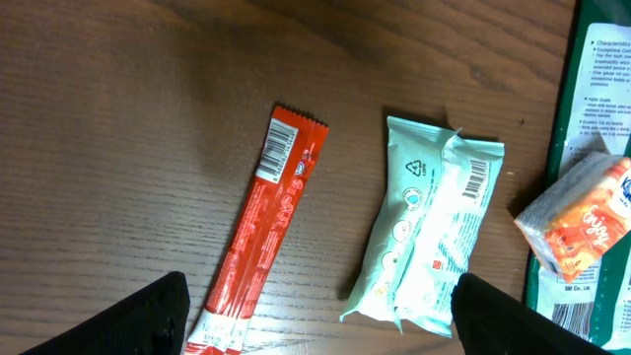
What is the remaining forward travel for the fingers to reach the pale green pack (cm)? 8.6 centimetres.
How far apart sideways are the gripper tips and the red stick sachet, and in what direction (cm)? Left 3.1 centimetres.
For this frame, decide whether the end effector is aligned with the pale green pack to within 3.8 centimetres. Nope.
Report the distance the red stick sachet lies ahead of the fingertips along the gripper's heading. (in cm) 8.0 centimetres.
